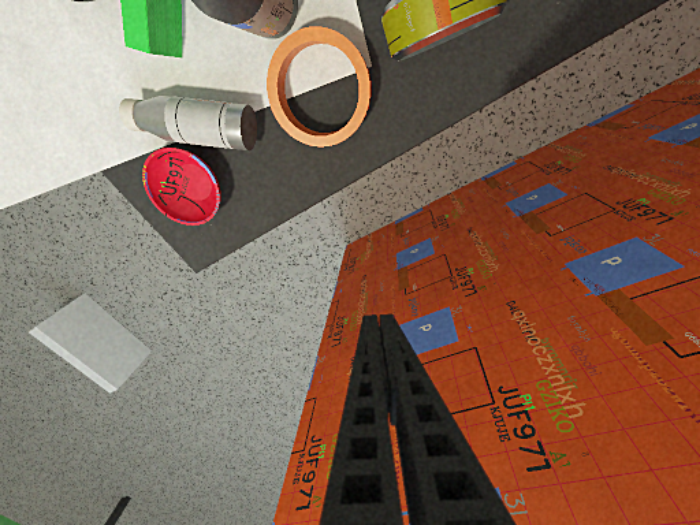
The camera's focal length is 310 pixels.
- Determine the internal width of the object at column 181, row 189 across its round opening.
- 8.1 centimeters.
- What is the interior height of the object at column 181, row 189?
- 2.5 centimeters.
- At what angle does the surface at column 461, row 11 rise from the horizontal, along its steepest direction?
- 7 degrees.
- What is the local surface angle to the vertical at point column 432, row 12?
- 74 degrees.
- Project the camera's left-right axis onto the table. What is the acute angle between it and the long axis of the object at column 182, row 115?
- 5 degrees.
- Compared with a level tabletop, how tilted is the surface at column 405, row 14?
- 41 degrees.
